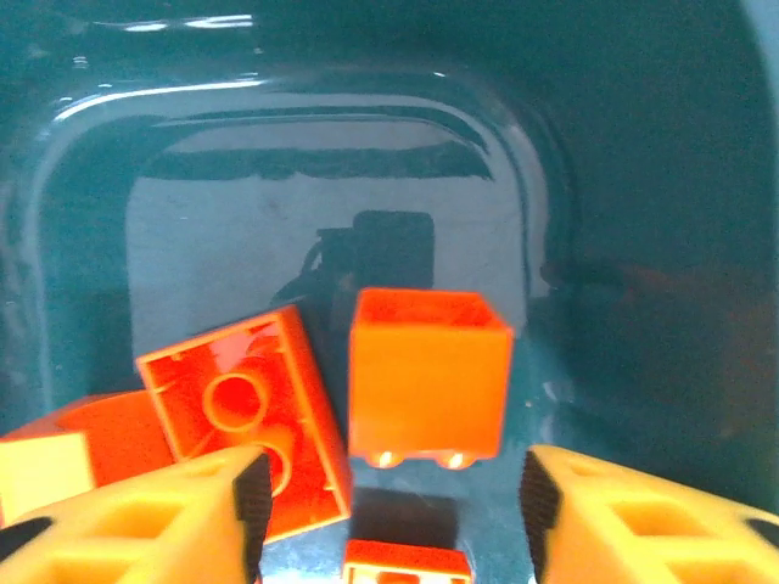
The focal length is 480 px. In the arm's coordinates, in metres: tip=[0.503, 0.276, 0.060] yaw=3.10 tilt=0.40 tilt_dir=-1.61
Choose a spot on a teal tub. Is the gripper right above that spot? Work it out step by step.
Teal tub: pixel (645, 243)
Going straight down, the gripper lands at: (396, 451)
Offset right in the image ≈ 0.047 m
Offset up in the image ≈ 0.043 m
Image right, in the arm's axes = (cos(yaw), sin(yaw)) = (cos(3.10), sin(3.10)) = (-0.999, 0.042)
Image up, in the arm's axes = (-sin(yaw), cos(yaw)) = (-0.042, -0.999)
Move = offset right * image right + offset up * image up = 0.047 * (-0.999, 0.042) + 0.043 * (-0.042, -0.999) = (-0.049, -0.041) m
New position = tip + move = (0.503, 0.276) + (-0.049, -0.041) = (0.454, 0.235) m
Distance to move = sqrt((-0.049)^2 + (-0.041)^2) = 0.064 m
Lined up (within 0.02 m)? 0.064 >= 0.02, so no
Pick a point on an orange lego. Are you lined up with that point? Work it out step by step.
Orange lego: pixel (408, 562)
Going straight down, the gripper lands at: (396, 451)
Offset right in the image ≈ 0.002 m
Offset up in the image ≈ -0.036 m
Image right, in the arm's axes = (cos(yaw), sin(yaw)) = (cos(3.10), sin(3.10)) = (-0.999, 0.042)
Image up, in the arm's axes = (-sin(yaw), cos(yaw)) = (-0.042, -0.999)
Move = offset right * image right + offset up * image up = 0.002 * (-0.999, 0.042) + (-0.036) * (-0.042, -0.999) = (0.000, 0.036) m
New position = tip + move = (0.503, 0.276) + (0.000, 0.036) = (0.503, 0.312) m
Distance to move = sqrt(0.000^2 + 0.036^2) = 0.036 m
Lined up (within 0.02 m)? 0.036 >= 0.02, so no
